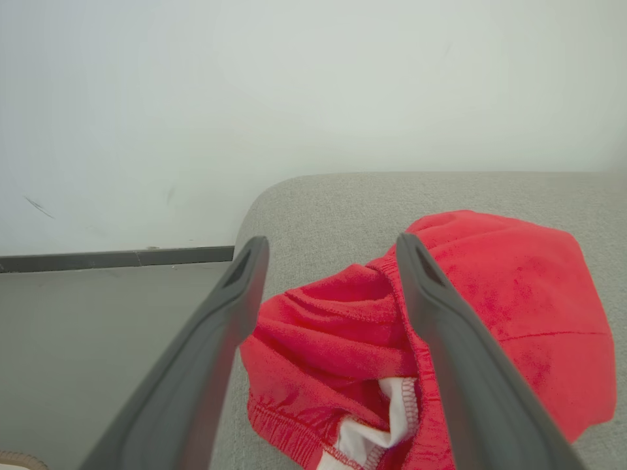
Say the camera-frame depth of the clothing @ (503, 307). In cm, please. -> about 18.7 centimetres
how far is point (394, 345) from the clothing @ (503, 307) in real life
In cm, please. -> about 6.8 centimetres
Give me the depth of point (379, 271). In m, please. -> about 0.205 metres
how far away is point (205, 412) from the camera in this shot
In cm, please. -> about 6.4 centimetres
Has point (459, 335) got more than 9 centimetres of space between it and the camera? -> no
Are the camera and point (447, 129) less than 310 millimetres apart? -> no
